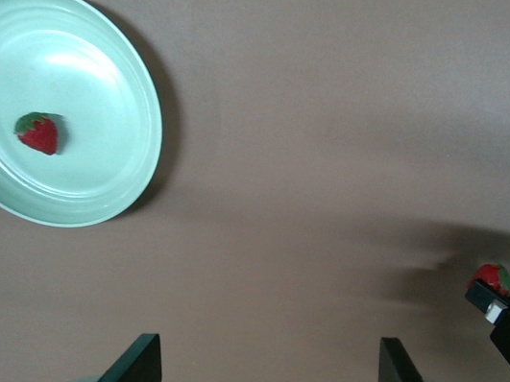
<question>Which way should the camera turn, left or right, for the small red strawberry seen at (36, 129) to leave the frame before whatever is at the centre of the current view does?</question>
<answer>Right</answer>
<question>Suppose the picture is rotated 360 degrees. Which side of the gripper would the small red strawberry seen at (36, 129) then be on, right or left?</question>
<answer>Left</answer>
